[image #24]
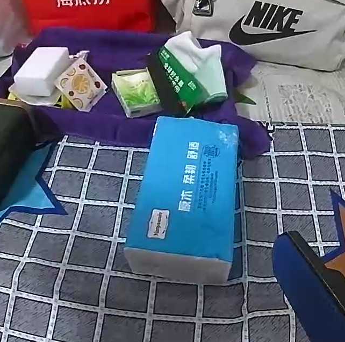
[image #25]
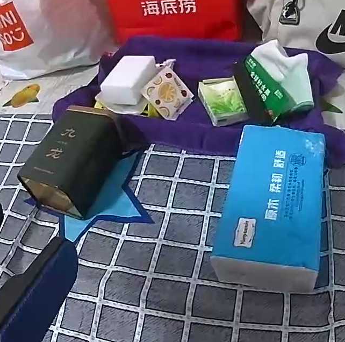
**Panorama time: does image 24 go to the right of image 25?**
yes

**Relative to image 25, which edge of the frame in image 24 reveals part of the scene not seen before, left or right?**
right

